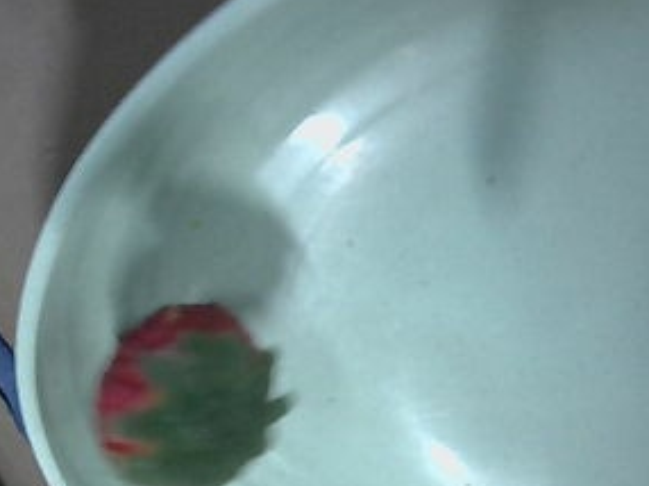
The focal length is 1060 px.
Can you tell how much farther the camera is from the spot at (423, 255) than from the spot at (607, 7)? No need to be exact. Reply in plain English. I'd say 3 centimetres.
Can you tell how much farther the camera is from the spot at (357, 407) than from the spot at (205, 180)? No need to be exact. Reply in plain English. I'd say 4 centimetres.
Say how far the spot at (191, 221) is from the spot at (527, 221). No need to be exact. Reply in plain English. 5 centimetres or so.
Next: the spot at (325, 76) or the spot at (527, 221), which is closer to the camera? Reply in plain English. That would be the spot at (325, 76).
